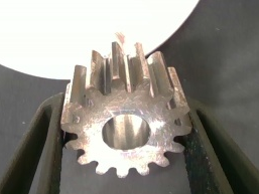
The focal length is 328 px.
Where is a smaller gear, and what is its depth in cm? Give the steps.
Pixel: (124, 127)
Edges: (100, 55), (146, 173)
Apparent span = √((146 - 100)² + (173 - 55)²) = 127 px
True span ≈ 4.6 cm
Distance = focal length · true span / apparent span = 328 · 4.6 / 127 = 11.9 cm
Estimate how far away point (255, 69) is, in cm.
18.3
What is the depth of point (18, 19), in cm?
15.9
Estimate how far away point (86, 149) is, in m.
0.11
